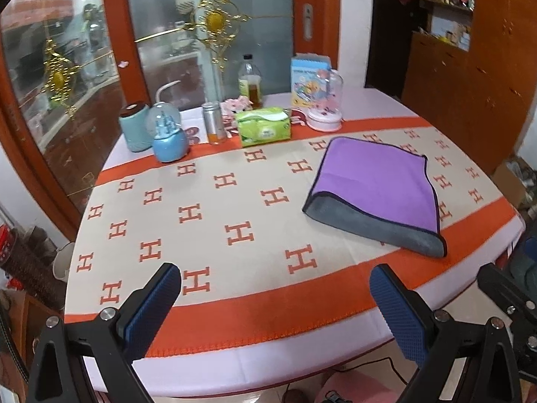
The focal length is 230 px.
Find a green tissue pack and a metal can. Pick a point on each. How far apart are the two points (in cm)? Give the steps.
Green tissue pack: pixel (266, 125), depth ≈ 57.4 cm
Metal can: pixel (212, 115), depth ≈ 57.0 cm
Gap across the image ≈ 14.7 cm
Depth gap = 57.4 - 57.0 = 0.4 cm
Distance = √(gap across the image² + depth gap²) = √(14.7² + 0.4²) = 14.7 cm
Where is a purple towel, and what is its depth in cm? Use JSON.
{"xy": [372, 191], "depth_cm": 47.0}
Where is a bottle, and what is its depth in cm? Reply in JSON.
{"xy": [250, 77], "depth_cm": 68.8}
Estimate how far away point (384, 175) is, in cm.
50.3
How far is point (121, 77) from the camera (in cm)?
64.3
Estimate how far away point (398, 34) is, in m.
2.08
